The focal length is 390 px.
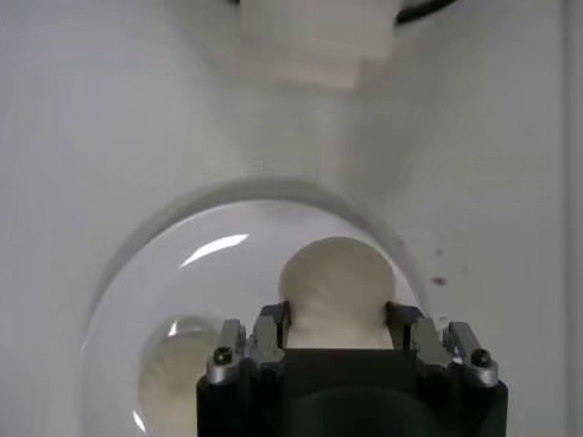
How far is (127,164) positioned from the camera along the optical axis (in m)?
0.39

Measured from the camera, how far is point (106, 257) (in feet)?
1.25

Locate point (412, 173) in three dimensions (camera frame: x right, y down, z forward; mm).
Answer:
(131, -48, 412)

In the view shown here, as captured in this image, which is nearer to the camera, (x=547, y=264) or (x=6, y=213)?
(x=6, y=213)

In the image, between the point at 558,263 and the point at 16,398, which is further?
the point at 558,263

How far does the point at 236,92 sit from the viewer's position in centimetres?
40.0

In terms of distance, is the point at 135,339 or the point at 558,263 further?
the point at 558,263

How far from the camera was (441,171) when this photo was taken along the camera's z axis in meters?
0.41

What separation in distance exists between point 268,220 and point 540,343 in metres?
0.34

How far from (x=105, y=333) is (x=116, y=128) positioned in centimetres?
19.1

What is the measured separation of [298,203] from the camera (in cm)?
37.5

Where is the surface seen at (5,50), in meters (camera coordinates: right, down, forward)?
(-0.267, -0.157, 0.384)

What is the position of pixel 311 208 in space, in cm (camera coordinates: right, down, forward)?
(2.0, -1.0, 37.6)

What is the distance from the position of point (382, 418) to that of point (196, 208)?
305mm

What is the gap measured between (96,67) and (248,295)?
26.6 centimetres

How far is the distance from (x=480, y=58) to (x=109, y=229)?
1.422 ft

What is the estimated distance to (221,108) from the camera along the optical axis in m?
0.40

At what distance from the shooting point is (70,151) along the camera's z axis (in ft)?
1.26

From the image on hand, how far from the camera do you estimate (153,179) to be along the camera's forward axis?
38.8 cm

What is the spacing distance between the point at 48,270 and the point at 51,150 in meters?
0.11

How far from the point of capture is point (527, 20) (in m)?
0.43
